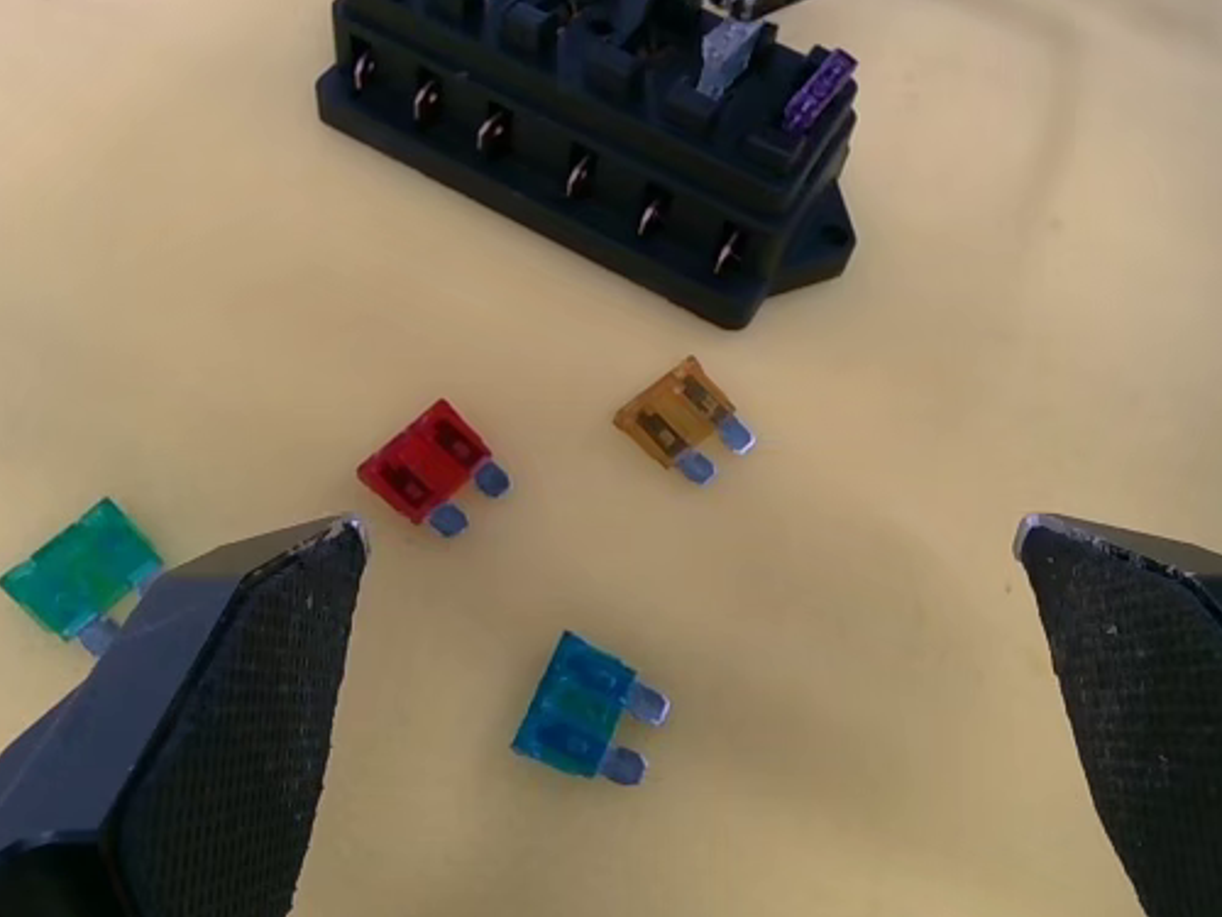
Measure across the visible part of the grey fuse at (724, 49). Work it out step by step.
Real span ≈ 1.4 cm
Edges: (703, 93), (739, 21)
Span in the image = √((739 − 703)² + (93 − 21)²) = 80 px
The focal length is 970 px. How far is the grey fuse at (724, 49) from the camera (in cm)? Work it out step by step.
Depth = focal length × real span / span in the image = 970 × 1.4 / 80 = 17.0 cm
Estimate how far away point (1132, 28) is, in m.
0.231
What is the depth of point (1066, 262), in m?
0.196
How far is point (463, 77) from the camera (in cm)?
17.3
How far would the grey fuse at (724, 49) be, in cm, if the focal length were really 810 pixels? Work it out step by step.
Depth = focal length × real span / span in the image = 810 × 1.4 / 80 = 14.2 cm
